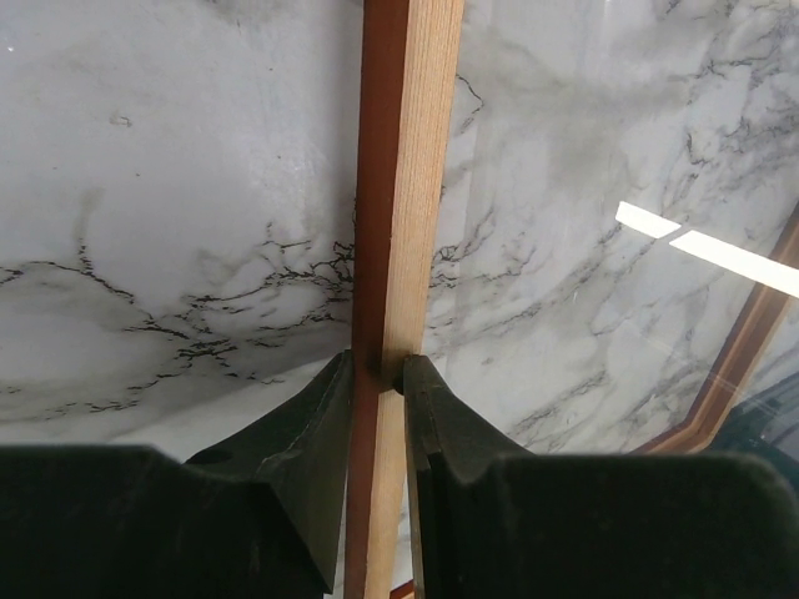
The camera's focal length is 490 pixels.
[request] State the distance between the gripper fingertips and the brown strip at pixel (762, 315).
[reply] 35.2 centimeters
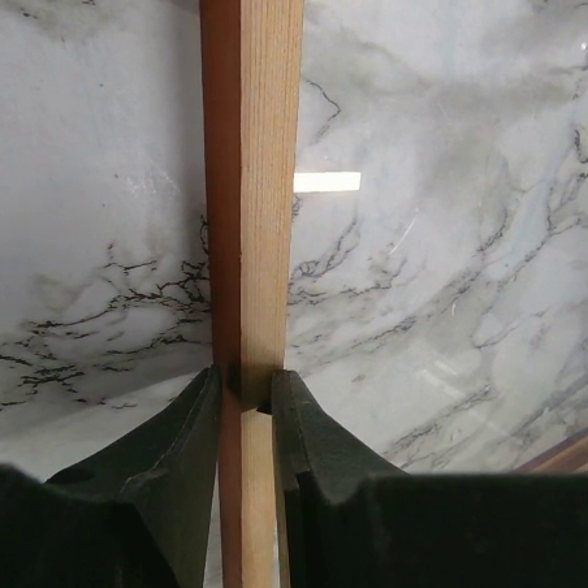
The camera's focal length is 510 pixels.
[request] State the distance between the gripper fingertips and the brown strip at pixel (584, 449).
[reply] 36.6 centimeters
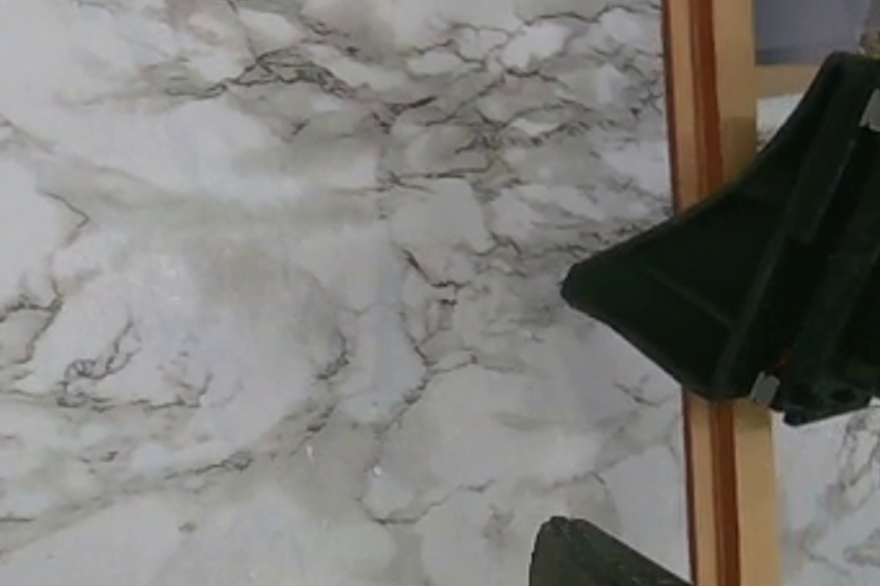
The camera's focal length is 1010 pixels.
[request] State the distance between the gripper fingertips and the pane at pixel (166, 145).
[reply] 21.5 centimeters
